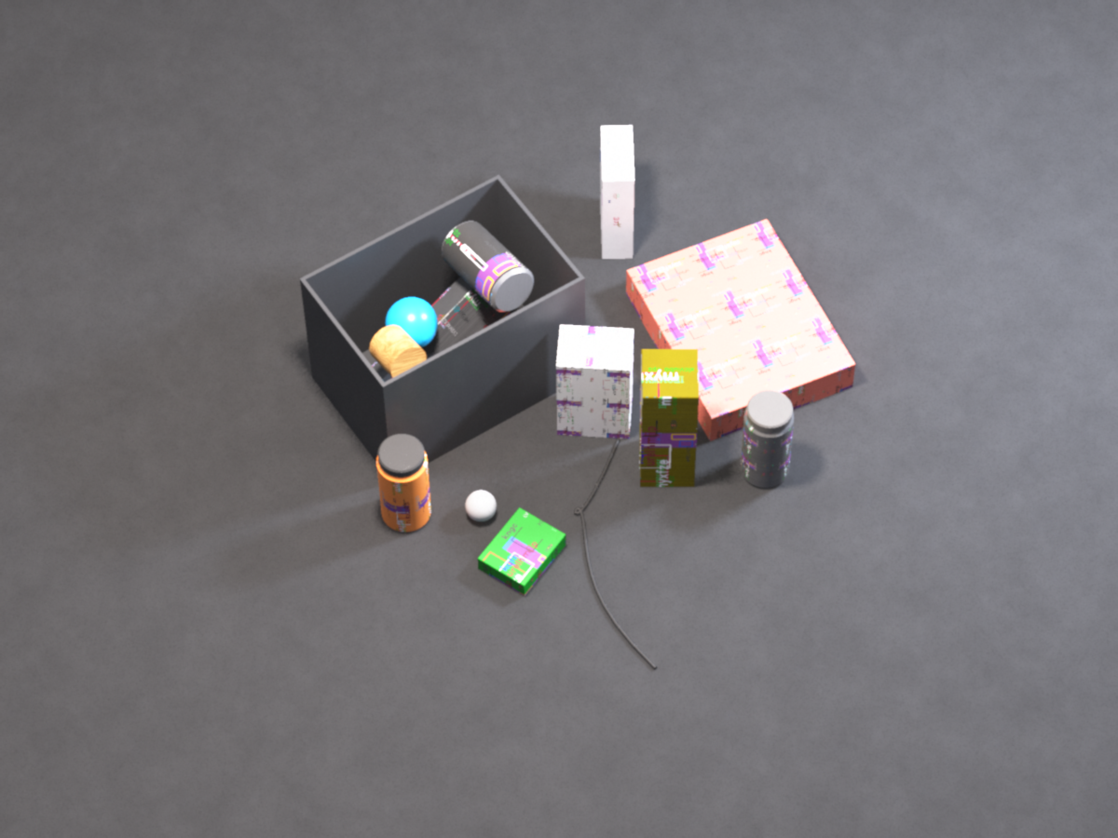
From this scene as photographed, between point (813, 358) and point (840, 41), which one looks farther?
point (840, 41)

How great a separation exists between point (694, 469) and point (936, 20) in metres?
0.870

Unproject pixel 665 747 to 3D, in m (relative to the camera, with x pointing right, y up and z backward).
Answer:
(0.131, -0.402, -3.942)

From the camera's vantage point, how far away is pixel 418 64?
4.551m

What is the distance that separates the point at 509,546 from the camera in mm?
4074

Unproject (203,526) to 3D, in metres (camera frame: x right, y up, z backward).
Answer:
(-0.455, -0.138, -4.125)

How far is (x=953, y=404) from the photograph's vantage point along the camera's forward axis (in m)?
4.221

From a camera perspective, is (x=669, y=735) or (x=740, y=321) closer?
(x=669, y=735)

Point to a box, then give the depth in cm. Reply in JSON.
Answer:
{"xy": [741, 324], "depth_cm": 422.9}

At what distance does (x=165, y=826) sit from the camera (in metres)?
3.887

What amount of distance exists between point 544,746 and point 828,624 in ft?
1.296

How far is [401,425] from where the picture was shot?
4.067 metres

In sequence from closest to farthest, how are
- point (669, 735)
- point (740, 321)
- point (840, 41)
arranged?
point (669, 735) → point (740, 321) → point (840, 41)

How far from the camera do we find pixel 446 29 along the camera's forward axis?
4.587m

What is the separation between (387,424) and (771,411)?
48.4 cm

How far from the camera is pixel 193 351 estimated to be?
4.278 meters

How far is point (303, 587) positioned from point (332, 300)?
373 millimetres

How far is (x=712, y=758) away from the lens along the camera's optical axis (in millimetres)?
3933
